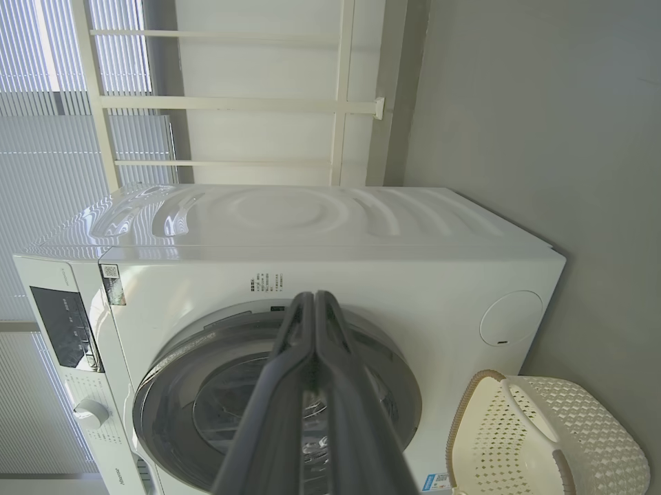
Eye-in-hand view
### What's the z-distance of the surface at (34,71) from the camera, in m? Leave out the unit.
0.995

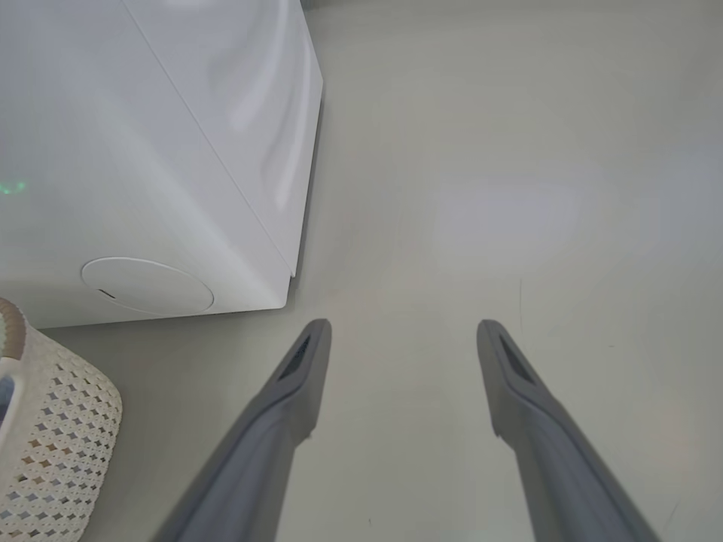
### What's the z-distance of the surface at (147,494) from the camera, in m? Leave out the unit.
0.329

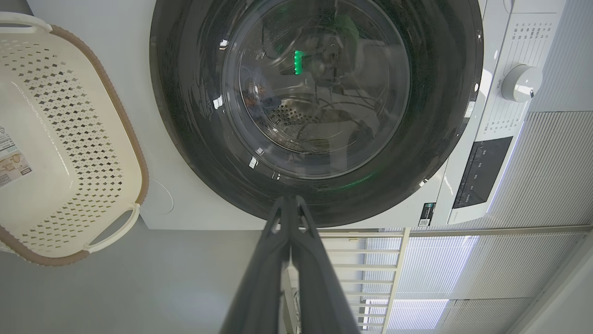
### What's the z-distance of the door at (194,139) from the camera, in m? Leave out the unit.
0.370

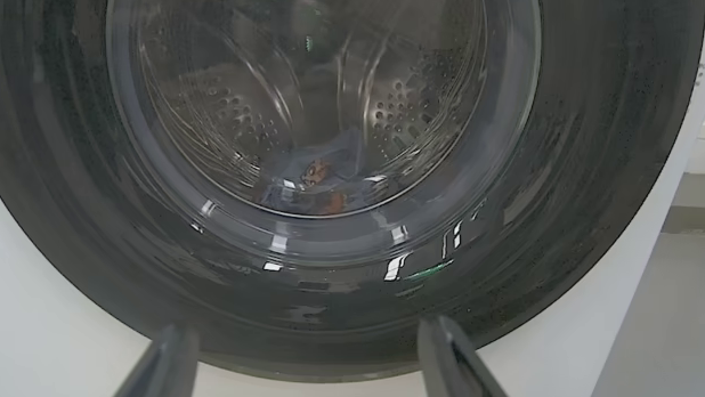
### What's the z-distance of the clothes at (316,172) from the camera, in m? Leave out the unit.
0.456

